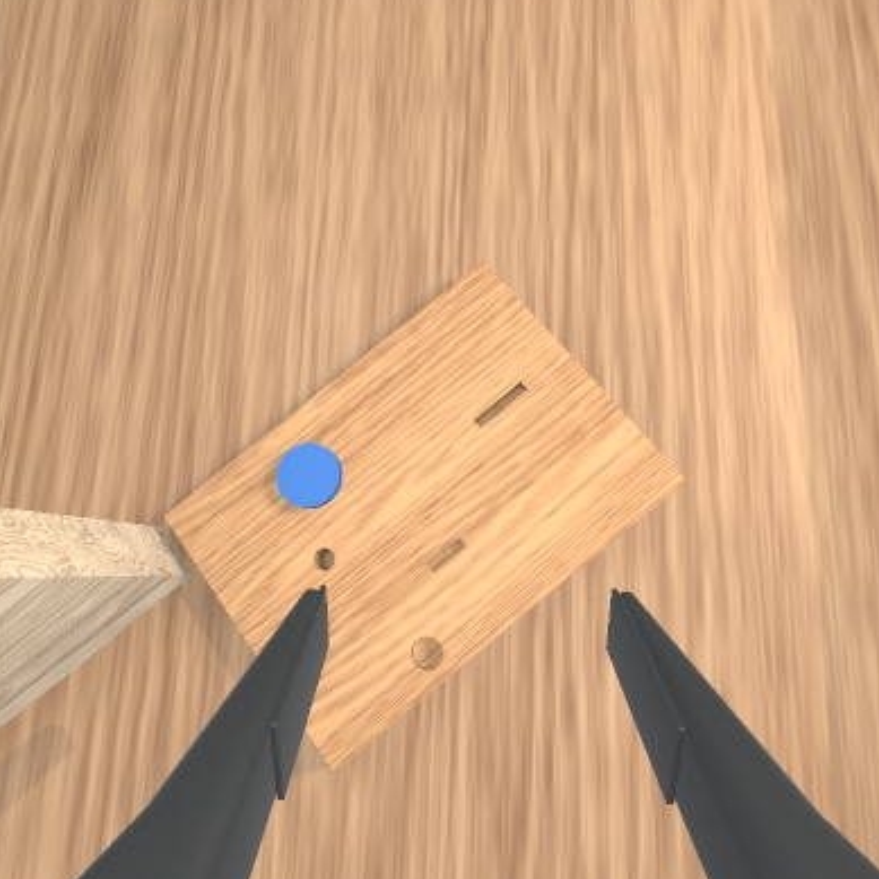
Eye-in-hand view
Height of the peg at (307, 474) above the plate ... 0.6 cm
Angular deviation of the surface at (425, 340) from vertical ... 90°
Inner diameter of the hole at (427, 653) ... 1.5 cm
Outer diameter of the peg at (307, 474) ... 3.2 cm
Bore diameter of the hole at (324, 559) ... 1.1 cm
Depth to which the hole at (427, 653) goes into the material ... 0.6 cm
